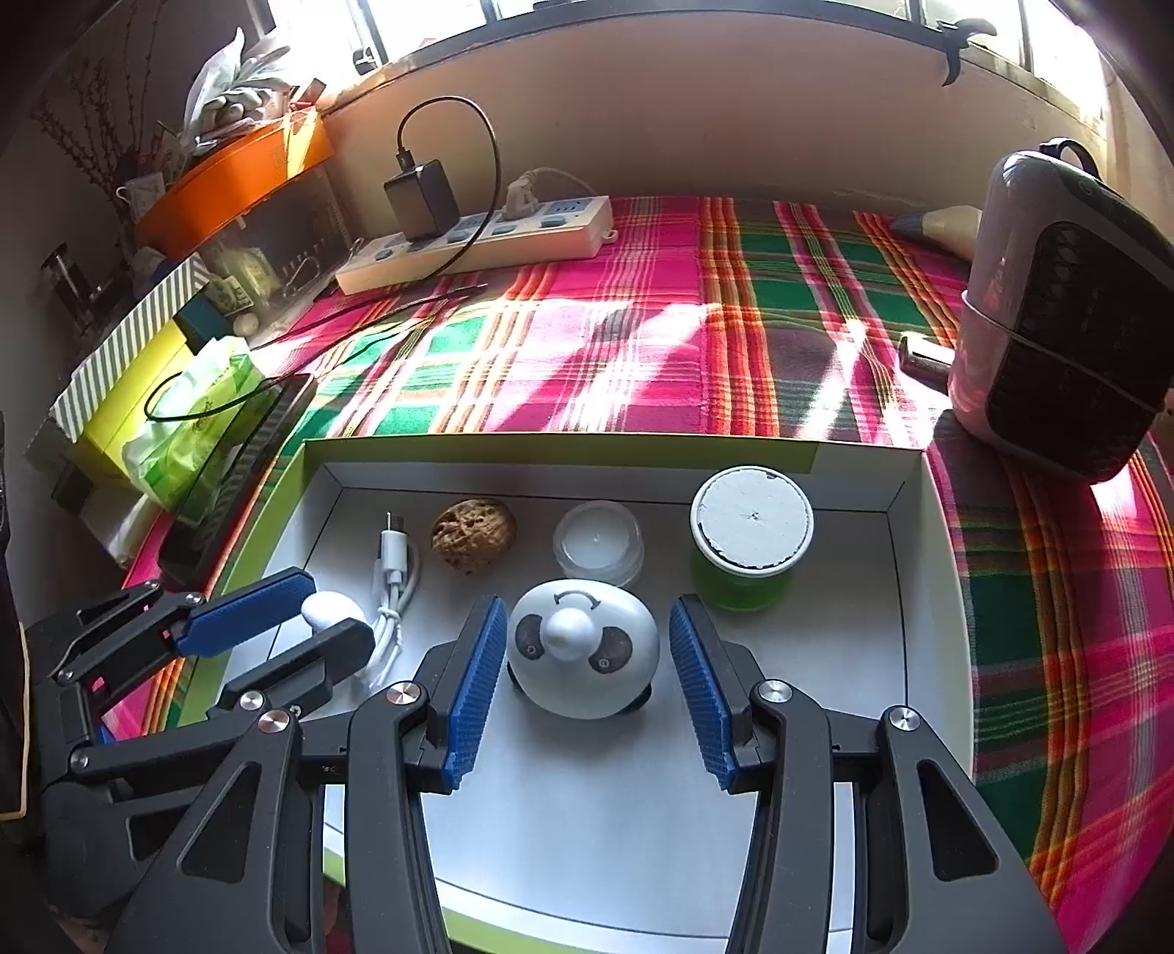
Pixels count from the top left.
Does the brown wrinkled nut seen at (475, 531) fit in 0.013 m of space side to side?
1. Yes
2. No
2

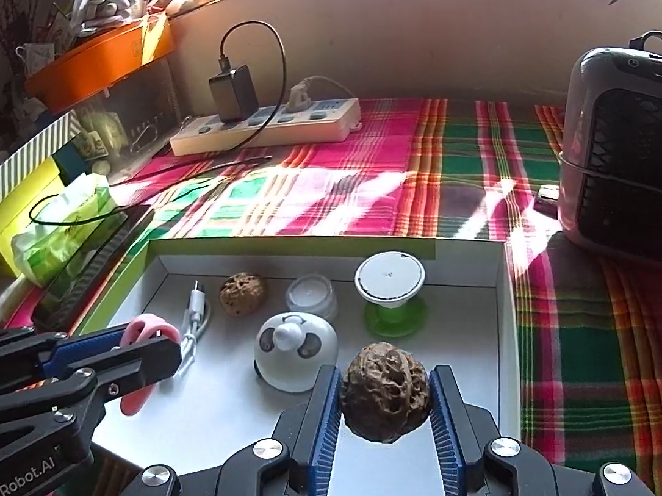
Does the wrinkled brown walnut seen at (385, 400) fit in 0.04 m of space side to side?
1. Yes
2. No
1

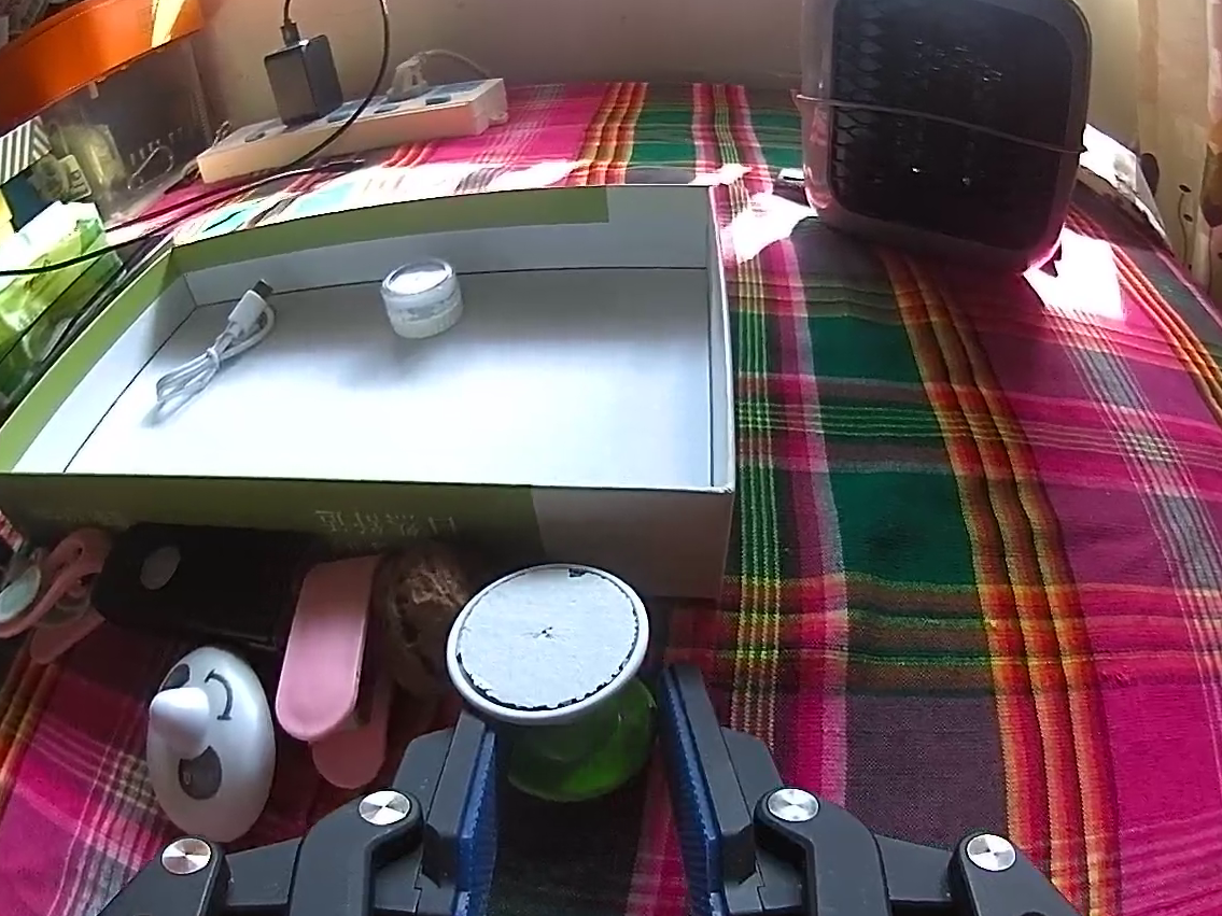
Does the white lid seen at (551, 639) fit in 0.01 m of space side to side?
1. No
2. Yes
1

